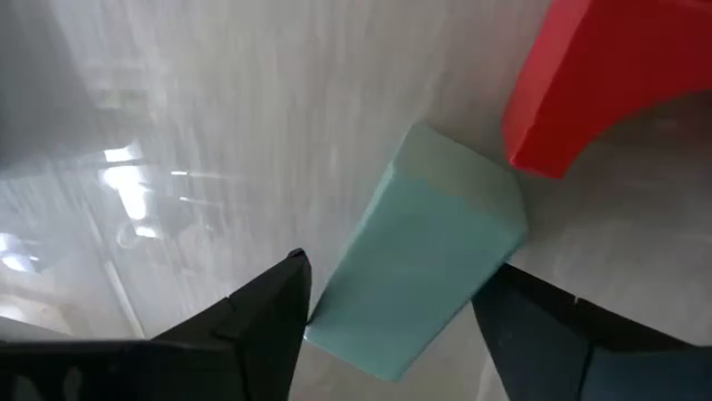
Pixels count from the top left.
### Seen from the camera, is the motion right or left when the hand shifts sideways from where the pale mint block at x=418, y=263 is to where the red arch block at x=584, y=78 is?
Right

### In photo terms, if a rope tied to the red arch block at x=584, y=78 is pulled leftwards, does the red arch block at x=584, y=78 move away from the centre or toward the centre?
Toward the centre

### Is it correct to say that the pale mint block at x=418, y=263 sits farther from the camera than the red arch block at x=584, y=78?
Yes

